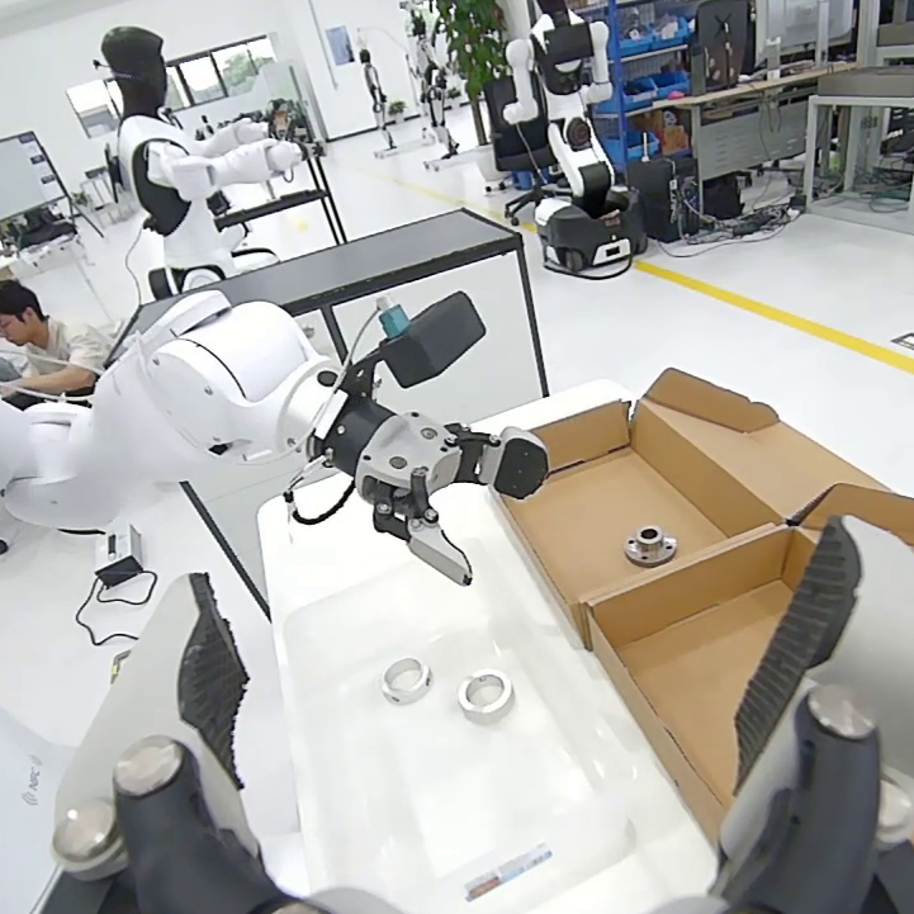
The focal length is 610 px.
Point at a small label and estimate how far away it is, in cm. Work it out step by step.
Position in the image: (539, 856)
Endpoints: (465, 894), (551, 850)
Apparent size = √((551 - 465)² + (894 - 850)²) = 97 px
Real size ≈ 6.8 cm
Depth = focal length × real size / apparent size = 610 × 6.8 / 97 = 42.8 cm
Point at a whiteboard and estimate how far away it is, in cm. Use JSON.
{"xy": [15, 176], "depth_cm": 405.6}
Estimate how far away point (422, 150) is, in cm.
533.1
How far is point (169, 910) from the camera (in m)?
0.061
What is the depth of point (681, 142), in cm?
393.1
